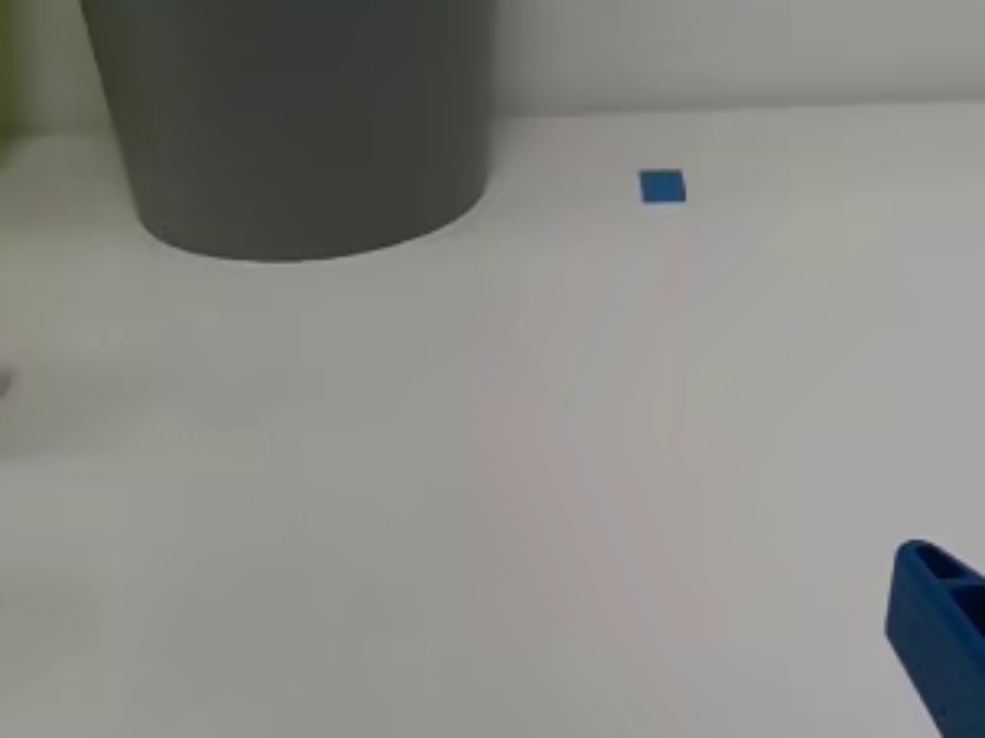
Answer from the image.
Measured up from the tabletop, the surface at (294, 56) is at 8.4 centimetres.
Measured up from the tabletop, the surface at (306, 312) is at 0.0 centimetres.
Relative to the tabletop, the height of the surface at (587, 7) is 5.4 centimetres.
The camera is 20.9 centimetres above the tabletop.
